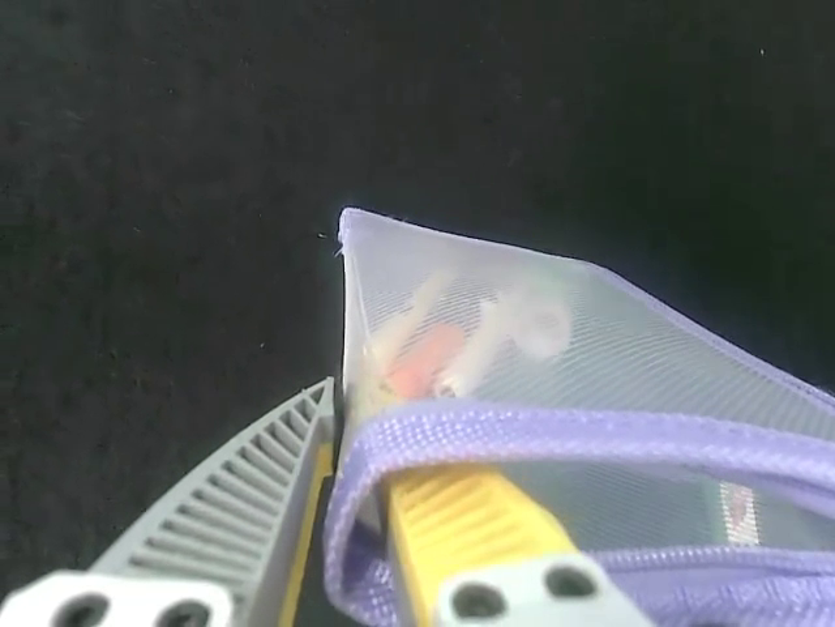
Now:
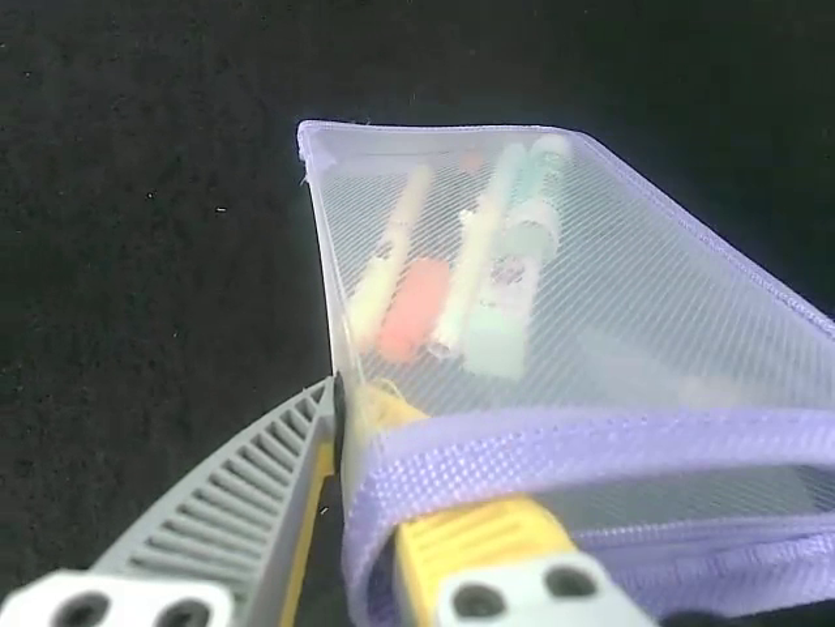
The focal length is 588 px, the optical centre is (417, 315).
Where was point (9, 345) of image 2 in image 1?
[97, 331]
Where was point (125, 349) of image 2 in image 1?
[203, 348]
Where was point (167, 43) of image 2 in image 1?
[276, 73]
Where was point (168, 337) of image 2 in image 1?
[244, 341]
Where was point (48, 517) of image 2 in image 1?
[110, 500]
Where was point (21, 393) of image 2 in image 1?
[102, 378]
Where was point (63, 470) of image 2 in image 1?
[130, 456]
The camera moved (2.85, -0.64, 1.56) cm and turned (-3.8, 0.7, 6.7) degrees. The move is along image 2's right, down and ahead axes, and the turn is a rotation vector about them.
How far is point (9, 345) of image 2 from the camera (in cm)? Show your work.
Same point in image 1: (97, 331)
Lens distortion: small
Without the rotation = (97, 331) rotated by (3.8, -0.7, -6.7) degrees = (90, 330)
Parallax in x = 90 − 9 = 81 px
Pixels from centre = 90 − 417 = -327 px
Depth = (focal length × move right − pixels from centre × move ahead) / parallax = (588 × 2.85 − (-327) × 1.56) / 81 = (1675.8 − (-510.12)) / 81 = 2185.92 / 81 = 27.0 cm
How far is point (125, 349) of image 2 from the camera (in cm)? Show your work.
Same point in image 1: (203, 348)
Lens distortion: small
Without the rotation = (203, 348) rotated by (3.8, -0.7, -6.7) degrees = (199, 334)
Parallax in x = 199 − 125 = 74 px
Pixels from centre = 199 − 417 = -218 px
Depth = (focal length × move right − pixels from centre × move ahead) / parallax = (588 × 2.85 − (-218) × 1.56) / 74 = (1675.8 − (-340.08)) / 74 = 2015.88 / 74 = 27.2 cm
